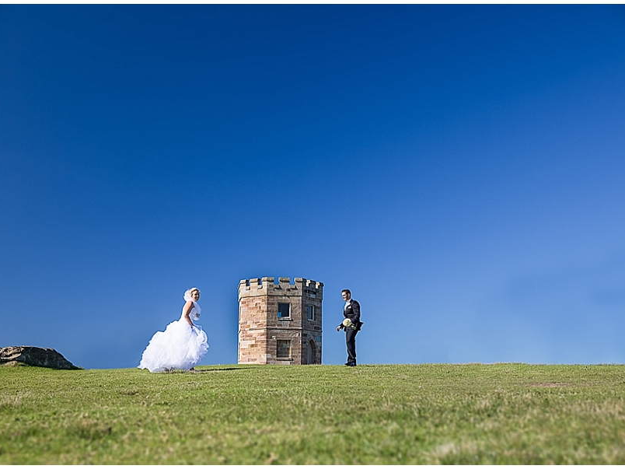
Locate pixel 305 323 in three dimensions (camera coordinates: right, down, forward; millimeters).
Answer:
(-581, 7799, 53373)

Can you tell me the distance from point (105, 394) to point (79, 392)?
62.1 inches

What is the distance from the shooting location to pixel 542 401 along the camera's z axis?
11983 millimetres

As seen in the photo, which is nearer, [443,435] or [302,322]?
[443,435]

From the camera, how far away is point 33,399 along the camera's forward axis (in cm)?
1489

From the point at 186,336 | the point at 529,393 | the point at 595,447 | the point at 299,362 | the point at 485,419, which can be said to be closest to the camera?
the point at 595,447

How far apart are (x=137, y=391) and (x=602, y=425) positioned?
38.6 feet

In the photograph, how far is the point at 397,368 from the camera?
2556cm

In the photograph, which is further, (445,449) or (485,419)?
(485,419)

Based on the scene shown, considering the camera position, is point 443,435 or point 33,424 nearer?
point 443,435

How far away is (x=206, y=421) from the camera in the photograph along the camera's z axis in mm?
10348

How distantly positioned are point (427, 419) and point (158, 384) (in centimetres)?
1137

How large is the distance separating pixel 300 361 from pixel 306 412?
41.9m

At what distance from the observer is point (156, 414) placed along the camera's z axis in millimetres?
11349

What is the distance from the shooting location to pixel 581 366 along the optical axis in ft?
84.9

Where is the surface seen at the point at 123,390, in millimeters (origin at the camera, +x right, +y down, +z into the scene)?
(-5177, 4271, 16686)

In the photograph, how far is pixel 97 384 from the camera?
19581 millimetres

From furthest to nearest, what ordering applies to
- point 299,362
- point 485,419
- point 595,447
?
point 299,362 → point 485,419 → point 595,447

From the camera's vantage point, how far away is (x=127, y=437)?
908cm

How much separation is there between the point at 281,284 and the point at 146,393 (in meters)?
36.7

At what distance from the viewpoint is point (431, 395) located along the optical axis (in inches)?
550

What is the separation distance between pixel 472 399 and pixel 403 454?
17.2ft

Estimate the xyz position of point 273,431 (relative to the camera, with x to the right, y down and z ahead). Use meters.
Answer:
(-0.59, 2.96, 9.20)
